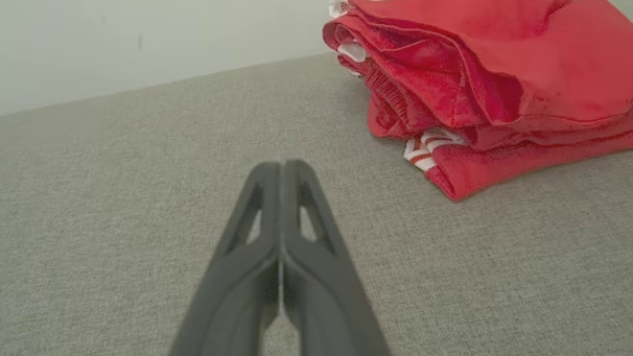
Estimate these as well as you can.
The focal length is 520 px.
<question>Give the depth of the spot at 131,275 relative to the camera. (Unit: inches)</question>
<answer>10.1</answer>
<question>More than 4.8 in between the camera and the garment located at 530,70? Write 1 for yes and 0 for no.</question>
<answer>1</answer>
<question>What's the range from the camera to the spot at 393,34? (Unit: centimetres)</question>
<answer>29.3</answer>
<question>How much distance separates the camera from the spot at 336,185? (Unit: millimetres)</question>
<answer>293</answer>
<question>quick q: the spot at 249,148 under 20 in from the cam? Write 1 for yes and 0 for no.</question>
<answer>1</answer>
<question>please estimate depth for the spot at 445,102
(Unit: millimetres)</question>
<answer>269</answer>
